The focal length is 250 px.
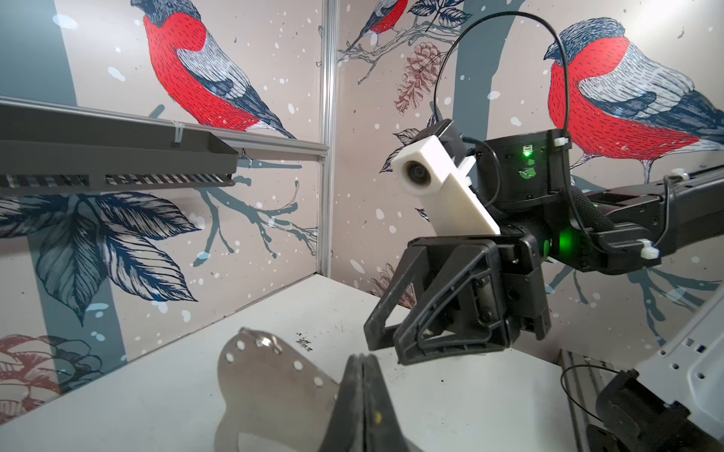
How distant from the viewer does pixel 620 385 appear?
31.2 cm

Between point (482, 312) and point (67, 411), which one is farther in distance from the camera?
point (67, 411)

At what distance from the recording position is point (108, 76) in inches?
17.32

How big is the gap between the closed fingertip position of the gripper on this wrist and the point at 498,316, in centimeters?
11.6

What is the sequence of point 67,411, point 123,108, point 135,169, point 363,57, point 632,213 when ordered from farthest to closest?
1. point 363,57
2. point 123,108
3. point 67,411
4. point 135,169
5. point 632,213

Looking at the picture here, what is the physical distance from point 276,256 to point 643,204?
2.573 feet

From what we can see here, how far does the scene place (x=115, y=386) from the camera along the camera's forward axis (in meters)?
0.434

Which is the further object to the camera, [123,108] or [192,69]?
[192,69]

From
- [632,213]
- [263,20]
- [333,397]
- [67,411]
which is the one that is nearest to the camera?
[632,213]

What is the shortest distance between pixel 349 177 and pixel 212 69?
17.73 inches

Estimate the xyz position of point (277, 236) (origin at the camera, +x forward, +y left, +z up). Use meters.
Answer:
(0.797, 0.259, -0.048)

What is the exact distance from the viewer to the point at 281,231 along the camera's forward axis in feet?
2.649

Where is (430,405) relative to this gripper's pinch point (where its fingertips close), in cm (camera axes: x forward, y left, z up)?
(34.4, -12.1, -24.8)

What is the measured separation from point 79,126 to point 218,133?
0.692 ft

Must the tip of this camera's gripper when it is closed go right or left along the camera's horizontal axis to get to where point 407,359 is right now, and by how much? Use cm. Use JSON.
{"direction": "right", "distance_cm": 2.7}

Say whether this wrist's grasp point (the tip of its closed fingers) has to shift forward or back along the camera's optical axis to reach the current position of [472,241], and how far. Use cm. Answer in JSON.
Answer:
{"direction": "forward", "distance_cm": 9.0}

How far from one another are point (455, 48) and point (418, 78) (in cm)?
10.3

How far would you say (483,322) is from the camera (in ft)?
0.548

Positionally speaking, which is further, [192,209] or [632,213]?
[192,209]

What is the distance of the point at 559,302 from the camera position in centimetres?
58.5

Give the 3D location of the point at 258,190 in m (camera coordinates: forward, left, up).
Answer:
(0.719, 0.286, 0.080)

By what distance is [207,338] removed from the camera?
0.561 meters

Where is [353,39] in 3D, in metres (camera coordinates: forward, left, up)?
(0.774, 0.021, 0.514)

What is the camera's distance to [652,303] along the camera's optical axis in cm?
50.4

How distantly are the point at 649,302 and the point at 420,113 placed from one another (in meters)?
0.620

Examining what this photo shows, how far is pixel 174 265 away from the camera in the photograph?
0.570 m

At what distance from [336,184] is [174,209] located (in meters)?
0.477
